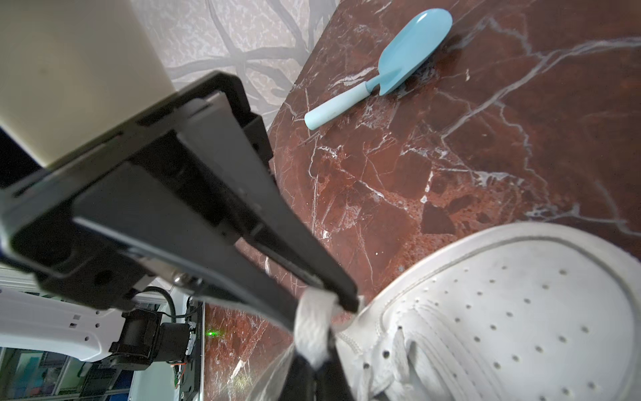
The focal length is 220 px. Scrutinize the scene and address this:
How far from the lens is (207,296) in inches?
3.71

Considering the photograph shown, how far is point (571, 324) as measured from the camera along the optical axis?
82 millimetres

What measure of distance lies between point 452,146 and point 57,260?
0.783 ft

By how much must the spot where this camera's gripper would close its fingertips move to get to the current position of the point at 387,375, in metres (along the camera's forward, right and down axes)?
(0.010, 0.036, 0.024)

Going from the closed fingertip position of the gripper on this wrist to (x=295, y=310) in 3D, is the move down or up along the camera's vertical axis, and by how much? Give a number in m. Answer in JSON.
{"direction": "up", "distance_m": 0.023}

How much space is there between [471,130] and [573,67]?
6.1 cm

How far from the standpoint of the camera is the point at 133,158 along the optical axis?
0.07 m

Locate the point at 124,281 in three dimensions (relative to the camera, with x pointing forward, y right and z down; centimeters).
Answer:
(9.4, -7.8, 3.1)

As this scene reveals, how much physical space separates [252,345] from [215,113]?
32.2 centimetres

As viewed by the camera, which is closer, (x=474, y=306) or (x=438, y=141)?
(x=474, y=306)

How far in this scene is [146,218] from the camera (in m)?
0.06

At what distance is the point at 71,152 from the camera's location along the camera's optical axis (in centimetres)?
7.9

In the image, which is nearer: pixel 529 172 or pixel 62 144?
pixel 62 144

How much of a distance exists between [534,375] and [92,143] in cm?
17.8

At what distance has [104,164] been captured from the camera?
7.1 cm

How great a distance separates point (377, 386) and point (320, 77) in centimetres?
44.7

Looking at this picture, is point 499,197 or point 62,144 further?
point 499,197

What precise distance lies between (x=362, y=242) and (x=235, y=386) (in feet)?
0.89

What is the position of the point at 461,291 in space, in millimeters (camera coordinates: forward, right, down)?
(104, 69, 39)

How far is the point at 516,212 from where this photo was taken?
0.476ft

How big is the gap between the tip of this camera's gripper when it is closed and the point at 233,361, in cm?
32.6

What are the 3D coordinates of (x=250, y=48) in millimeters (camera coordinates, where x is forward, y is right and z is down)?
(521, -144, -331)

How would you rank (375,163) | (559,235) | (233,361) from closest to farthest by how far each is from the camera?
(559,235) < (375,163) < (233,361)

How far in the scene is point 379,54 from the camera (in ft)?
1.02

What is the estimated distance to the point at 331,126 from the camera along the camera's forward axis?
0.35 meters

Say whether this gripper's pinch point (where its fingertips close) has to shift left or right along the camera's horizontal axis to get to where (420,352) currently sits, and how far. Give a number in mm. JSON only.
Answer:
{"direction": "right", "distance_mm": 50}

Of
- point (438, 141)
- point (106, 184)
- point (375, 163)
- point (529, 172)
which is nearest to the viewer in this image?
point (106, 184)
